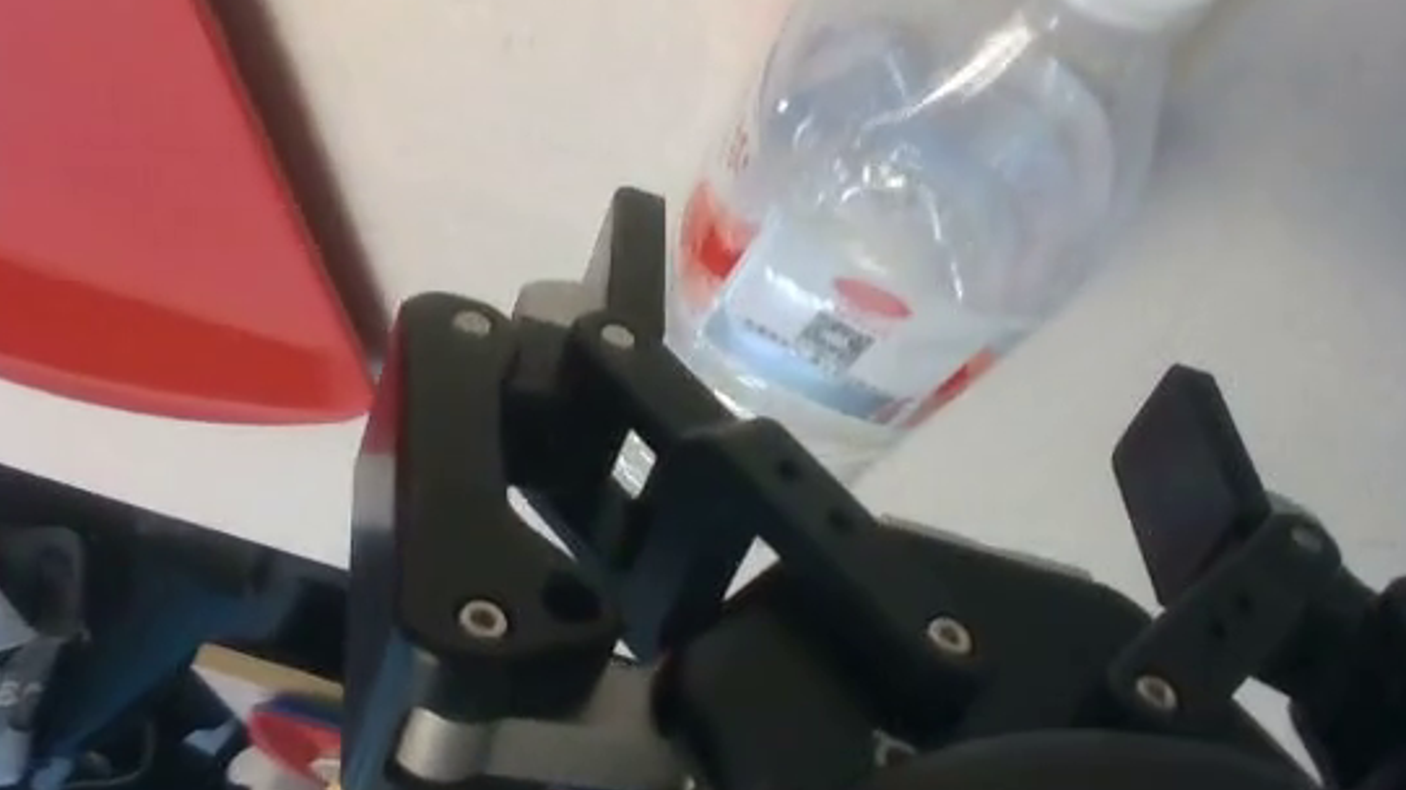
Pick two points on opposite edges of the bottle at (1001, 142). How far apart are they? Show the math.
True span ≈ 6.3 cm
Endpoints: (785, 23), (1128, 212)
Apparent span = √((1128 - 785)² + (212 - 23)²) = 392 px
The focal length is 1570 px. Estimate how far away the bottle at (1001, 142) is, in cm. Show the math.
Distance from the camera = focal length × true span / apparent span = 1570 × 6.3 / 392 = 25.2 cm
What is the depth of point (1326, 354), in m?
0.339
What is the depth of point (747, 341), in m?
0.290
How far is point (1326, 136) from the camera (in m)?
0.281
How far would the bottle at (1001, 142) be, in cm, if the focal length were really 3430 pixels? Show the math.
Distance from the camera = focal length × true span / apparent span = 3430 × 6.3 / 392 = 55.1 cm
